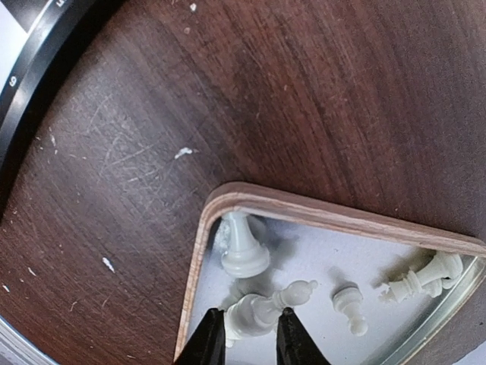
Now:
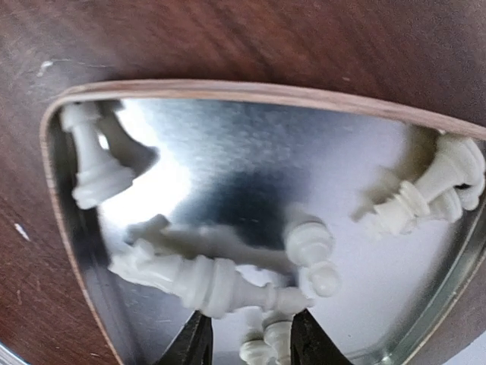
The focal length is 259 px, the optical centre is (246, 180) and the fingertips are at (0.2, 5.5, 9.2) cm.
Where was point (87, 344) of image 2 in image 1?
[129, 349]
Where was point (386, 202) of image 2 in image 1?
[396, 281]
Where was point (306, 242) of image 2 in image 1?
[349, 301]
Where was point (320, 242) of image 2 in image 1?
[356, 302]
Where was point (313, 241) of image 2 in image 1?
[353, 300]
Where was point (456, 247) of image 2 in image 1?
[432, 309]
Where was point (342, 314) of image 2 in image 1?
[346, 343]
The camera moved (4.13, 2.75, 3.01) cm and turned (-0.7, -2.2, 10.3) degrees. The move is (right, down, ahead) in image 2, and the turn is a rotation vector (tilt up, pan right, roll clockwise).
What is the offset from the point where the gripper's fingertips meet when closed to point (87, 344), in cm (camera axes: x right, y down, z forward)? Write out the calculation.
In image 1: (129, 349)
Lens distortion: too large to triangulate
Depth ≈ 11.1 cm
Right of the camera ≈ -9.4 cm
Down from the camera ≈ 9.7 cm
From the fingertips = (right, down, depth) - fingertips = (-9.4, 9.7, 11.1) - (0.2, 5.5, 9.2) = (-9.6, 4.2, 1.9) cm
Between the fingers? no
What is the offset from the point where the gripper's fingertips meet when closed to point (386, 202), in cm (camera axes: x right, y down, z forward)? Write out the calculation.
In image 1: (396, 281)
Lens distortion: too large to triangulate
Depth ≈ 7.5 cm
Right of the camera ≈ 4.5 cm
Down from the camera ≈ 0.7 cm
From the fingertips = (right, down, depth) - fingertips = (4.5, 0.7, 7.5) - (0.2, 5.5, 9.2) = (4.3, -4.8, -1.7) cm
Between the fingers? no
